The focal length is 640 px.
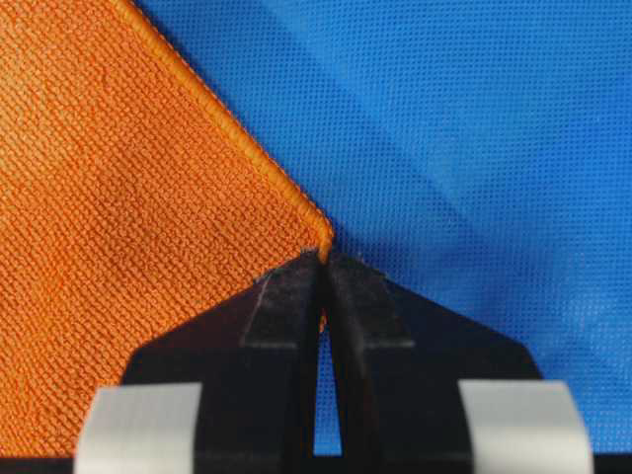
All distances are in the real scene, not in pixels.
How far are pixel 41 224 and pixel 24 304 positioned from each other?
0.020 m

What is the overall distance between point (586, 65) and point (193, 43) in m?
0.096

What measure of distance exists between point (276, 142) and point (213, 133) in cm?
1.7

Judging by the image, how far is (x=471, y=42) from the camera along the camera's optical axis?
0.488 feet

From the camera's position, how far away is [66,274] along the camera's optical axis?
0.155 m

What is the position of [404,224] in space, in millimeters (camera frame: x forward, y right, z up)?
(150, 22, 5)

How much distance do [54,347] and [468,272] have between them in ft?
0.329

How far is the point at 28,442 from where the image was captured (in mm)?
158

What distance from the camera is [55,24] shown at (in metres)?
0.156

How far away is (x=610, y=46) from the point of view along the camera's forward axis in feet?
0.479

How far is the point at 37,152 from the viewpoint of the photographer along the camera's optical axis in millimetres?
156

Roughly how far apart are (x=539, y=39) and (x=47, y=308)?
0.132 m

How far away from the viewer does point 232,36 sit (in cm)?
15.3

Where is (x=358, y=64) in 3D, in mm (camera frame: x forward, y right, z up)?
(151, 11, 43)

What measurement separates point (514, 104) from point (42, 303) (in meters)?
0.122

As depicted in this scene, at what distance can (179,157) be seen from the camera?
0.169 m

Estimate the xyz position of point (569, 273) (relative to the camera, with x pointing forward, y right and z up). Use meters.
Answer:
(0.148, 0.059, -0.006)

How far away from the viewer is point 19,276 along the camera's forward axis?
156 mm
